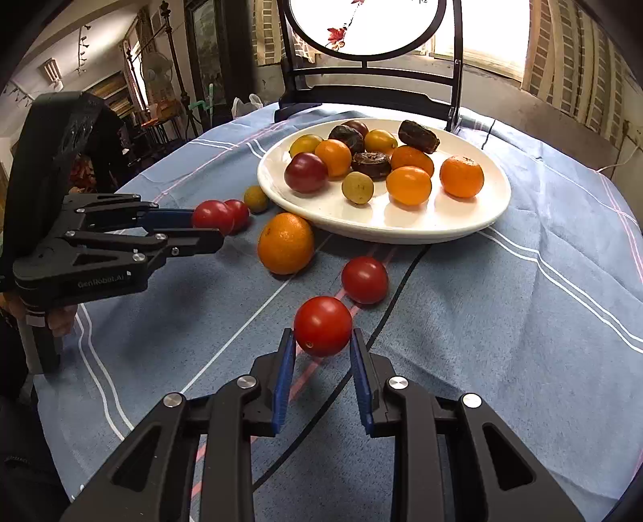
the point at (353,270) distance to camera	6 in
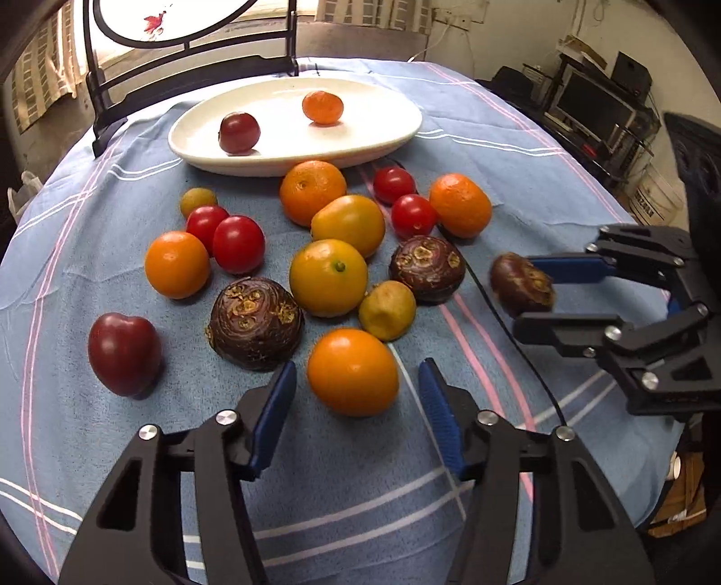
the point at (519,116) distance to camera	15 in
